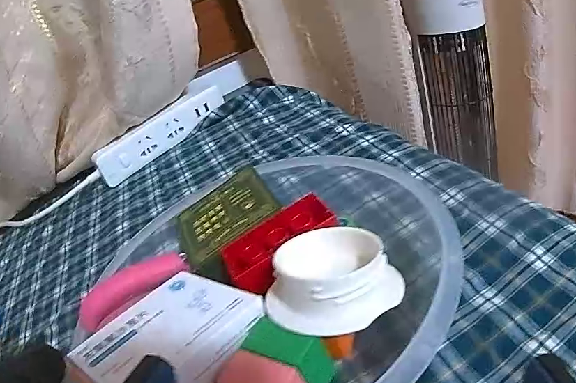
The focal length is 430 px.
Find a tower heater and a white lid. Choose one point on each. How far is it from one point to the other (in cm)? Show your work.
Tower heater: pixel (451, 58), depth ≈ 57.4 cm
White lid: pixel (332, 281), depth ≈ 17.3 cm
Offset in the image plane ≈ 31.2 cm
Depth offset = 57.4 − 17.3 = 40.1 cm
Straight-line distance = √(offset in the image plane² + depth offset²) = √(31.2² + 40.1²) = 50.8 cm
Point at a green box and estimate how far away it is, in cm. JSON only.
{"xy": [228, 219], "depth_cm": 25.4}
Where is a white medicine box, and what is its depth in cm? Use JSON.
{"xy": [172, 333], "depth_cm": 17.5}
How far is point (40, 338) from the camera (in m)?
0.27
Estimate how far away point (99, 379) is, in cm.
15.1
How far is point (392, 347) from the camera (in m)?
0.20
